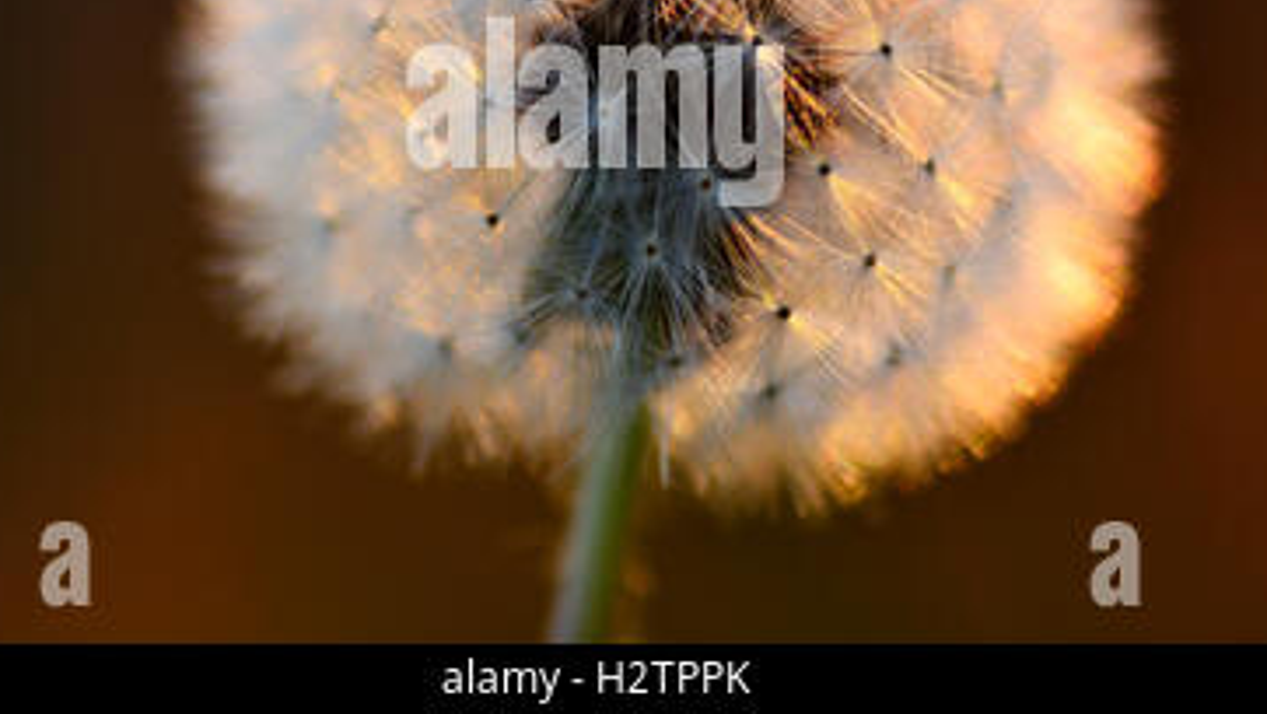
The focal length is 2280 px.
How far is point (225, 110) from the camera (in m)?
0.114
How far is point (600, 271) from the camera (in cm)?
9.9
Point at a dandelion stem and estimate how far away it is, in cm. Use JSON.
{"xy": [600, 526], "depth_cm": 10.5}
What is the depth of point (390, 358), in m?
0.107
